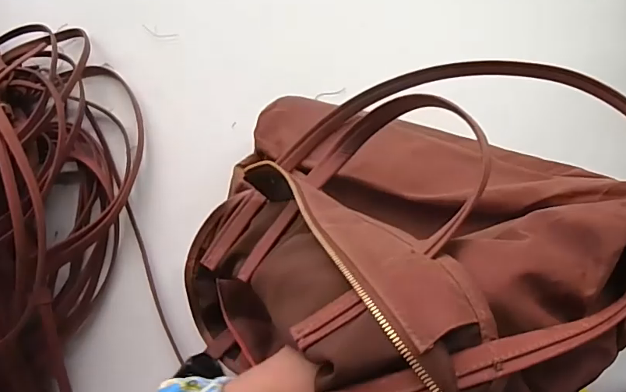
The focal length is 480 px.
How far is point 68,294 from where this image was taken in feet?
1.629

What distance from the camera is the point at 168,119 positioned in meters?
0.563

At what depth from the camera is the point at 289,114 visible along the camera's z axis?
467 millimetres

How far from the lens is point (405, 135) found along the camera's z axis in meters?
0.408

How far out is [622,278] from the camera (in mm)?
220

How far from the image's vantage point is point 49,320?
47.7 centimetres

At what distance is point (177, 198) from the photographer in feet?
1.752

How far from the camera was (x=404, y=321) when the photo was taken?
19.6 cm

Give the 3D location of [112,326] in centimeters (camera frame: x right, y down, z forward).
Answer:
(-23.3, 15.0, 50.5)

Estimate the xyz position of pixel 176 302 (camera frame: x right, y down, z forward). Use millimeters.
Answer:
(-150, 115, 498)

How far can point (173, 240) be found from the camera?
522mm
